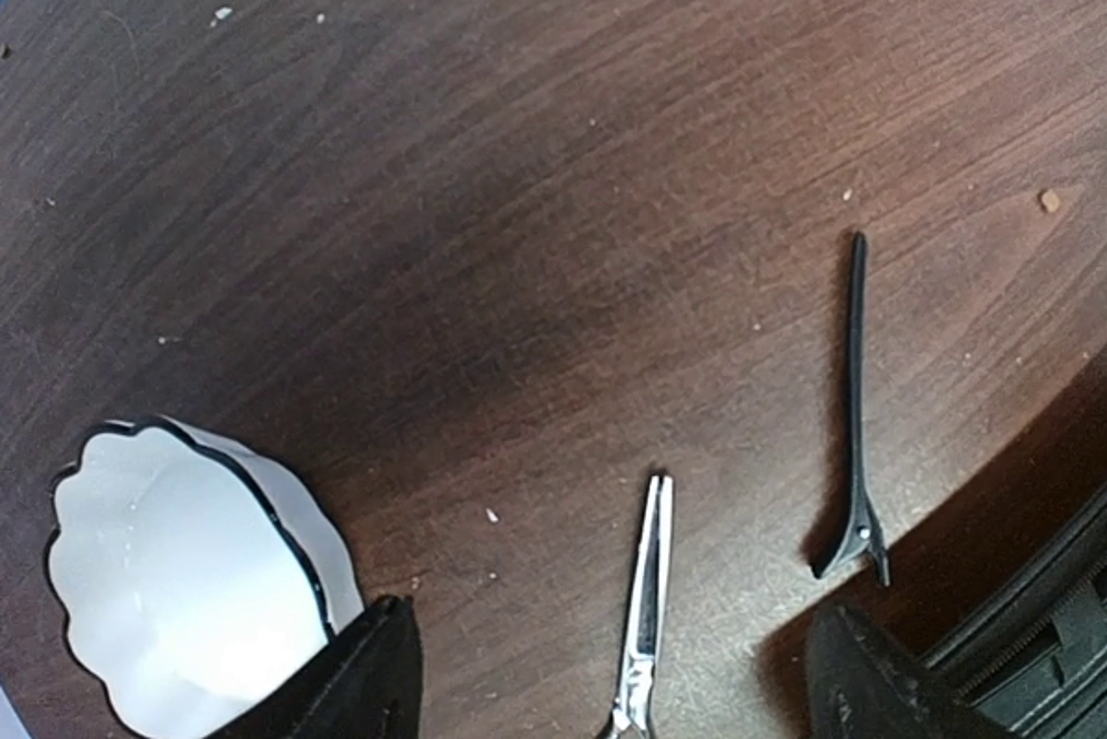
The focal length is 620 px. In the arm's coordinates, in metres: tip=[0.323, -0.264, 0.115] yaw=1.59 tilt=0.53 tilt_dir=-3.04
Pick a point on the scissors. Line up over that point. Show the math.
Scissors: pixel (652, 573)
Where the gripper would land: (629, 509)
Gap right in the picture ≈ 0.008 m
Gap up in the picture ≈ -0.022 m
Picture right, in the arm's axes = (cos(yaw), sin(yaw)) = (cos(1.59), sin(1.59)) = (-0.019, 1.000)
Picture up, in the arm's axes = (-sin(yaw), cos(yaw)) = (-1.000, -0.019)
Move = gap right × picture right + gap up × picture up = 0.008 × (-0.019, 1.000) + (-0.022) × (-1.000, -0.019) = (0.022, 0.008) m
Goal = tip + move = (0.323, -0.264) + (0.022, 0.008) = (0.345, -0.256) m
Length of the move = √(0.022² + 0.008²) = 0.023 m
Lined up before the move (within 0.02 m)? 0.023 ≥ 0.02, so no
